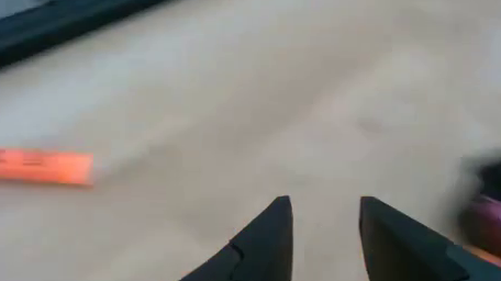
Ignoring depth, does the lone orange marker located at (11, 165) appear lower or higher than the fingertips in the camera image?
In the camera image, the lone orange marker located at (11, 165) appears higher than the fingertips.
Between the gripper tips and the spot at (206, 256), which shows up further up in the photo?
In the photo, the gripper tips appear further up.
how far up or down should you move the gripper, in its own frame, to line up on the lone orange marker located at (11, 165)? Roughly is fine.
The gripper should go 3 cm down.
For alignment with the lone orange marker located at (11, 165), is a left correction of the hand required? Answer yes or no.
yes
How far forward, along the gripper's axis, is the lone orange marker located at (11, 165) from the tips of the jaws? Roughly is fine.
Close to 10 cm.
